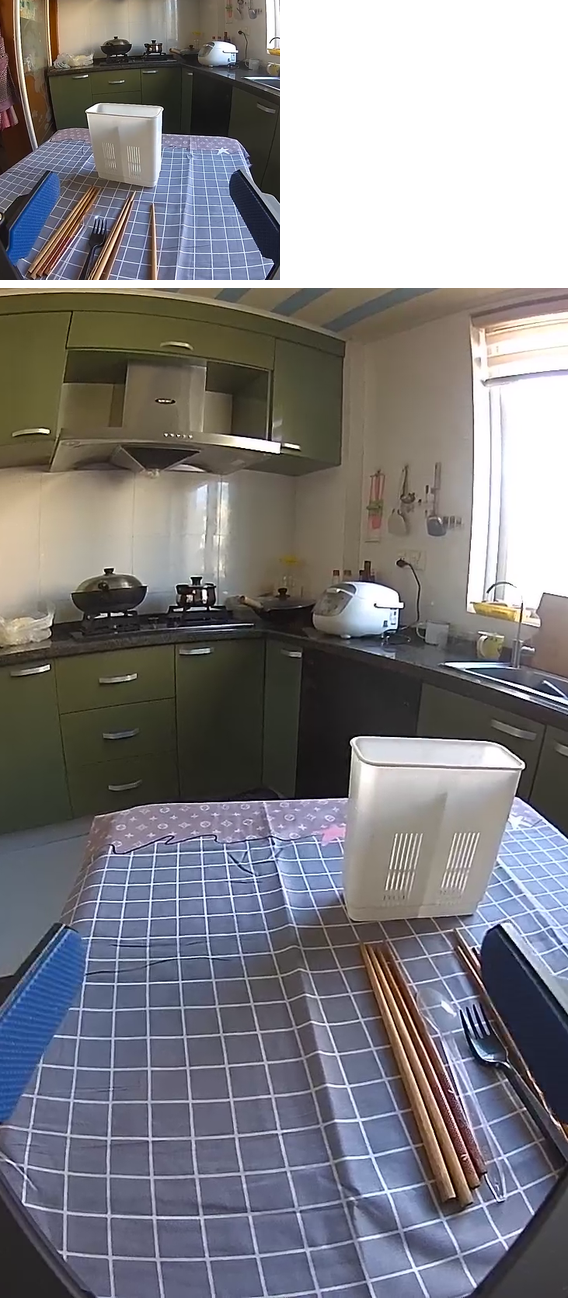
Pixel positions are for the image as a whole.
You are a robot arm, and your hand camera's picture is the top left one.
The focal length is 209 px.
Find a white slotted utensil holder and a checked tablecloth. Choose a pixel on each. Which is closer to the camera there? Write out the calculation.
White slotted utensil holder: at (127, 143), depth ≈ 38.0 cm
Checked tablecloth: at (198, 215), depth ≈ 32.5 cm
Comparison: 32.5 < 38.0
Closer: checked tablecloth
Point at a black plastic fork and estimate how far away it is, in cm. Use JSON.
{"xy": [91, 252], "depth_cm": 25.5}
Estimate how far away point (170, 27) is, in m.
2.299
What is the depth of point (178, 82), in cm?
198.5
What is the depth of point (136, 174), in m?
0.402
